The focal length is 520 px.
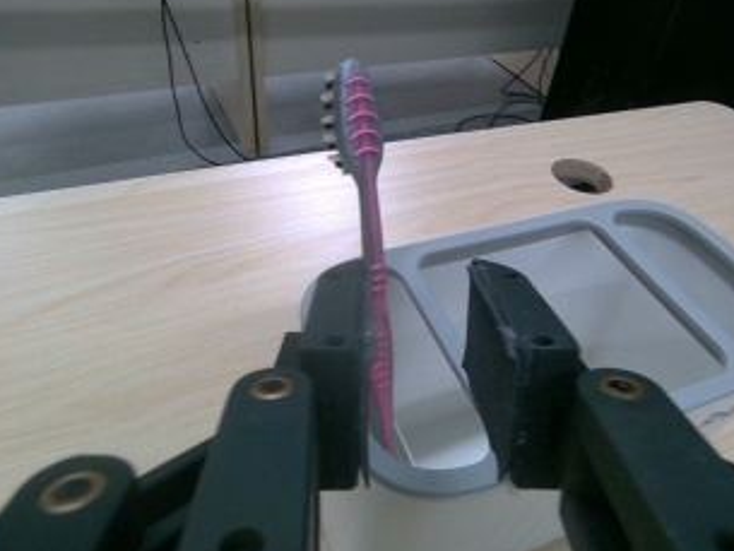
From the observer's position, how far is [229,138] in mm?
1495

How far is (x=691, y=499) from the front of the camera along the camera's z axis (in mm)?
51

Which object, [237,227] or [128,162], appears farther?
[128,162]

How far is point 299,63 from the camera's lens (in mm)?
1441

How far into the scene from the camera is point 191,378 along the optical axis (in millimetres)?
257

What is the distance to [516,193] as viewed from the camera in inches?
15.59

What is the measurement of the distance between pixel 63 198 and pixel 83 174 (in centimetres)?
123.8

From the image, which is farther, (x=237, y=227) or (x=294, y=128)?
(x=294, y=128)

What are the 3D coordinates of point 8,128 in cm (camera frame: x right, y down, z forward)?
(-106.7, -43.7, 154.3)

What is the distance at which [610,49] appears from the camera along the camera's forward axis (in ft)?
4.395

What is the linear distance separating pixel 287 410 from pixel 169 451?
19.2 cm

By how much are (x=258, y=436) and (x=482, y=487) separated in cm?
7.0

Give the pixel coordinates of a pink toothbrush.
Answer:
(371, 210)

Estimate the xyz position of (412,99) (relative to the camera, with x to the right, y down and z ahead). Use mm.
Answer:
(162, -623, 1846)

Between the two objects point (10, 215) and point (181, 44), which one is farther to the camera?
point (181, 44)

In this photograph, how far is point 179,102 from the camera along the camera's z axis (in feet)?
4.686

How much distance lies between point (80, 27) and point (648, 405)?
1.403 metres

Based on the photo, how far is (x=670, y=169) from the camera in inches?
17.39
